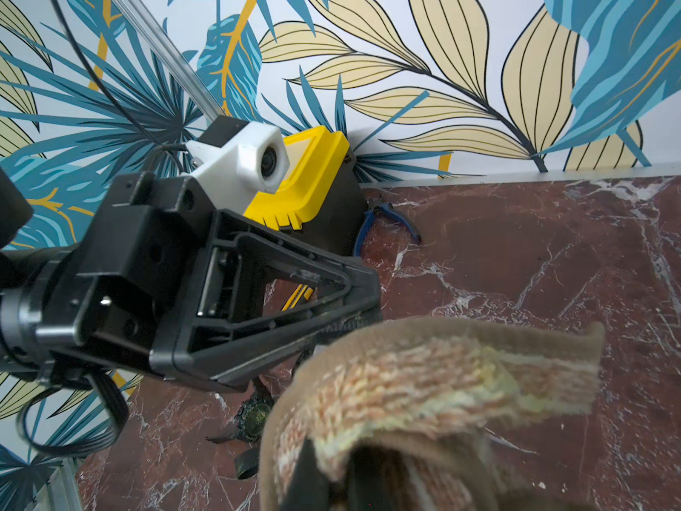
Q1. Can you tell me which is farther away, the surface at (162, 260) or the surface at (54, 470)?
A1. surface at (54, 470)

Q2. Range to the surface at (471, 136)? In cm, please. Leave out the unit.
A2. 47.1

Q3. Give the depth of the surface at (78, 476) relative to the camera. In cm, please. Leave out the unit.
A3. 52.7

Q4. How far from the camera would you say the surface at (55, 126) is? In cm, please. Leave out the unit.
A4. 51.1

Q5. What's the depth to the surface at (72, 417)? In cm, please. Leave out the unit.
A5. 57.6

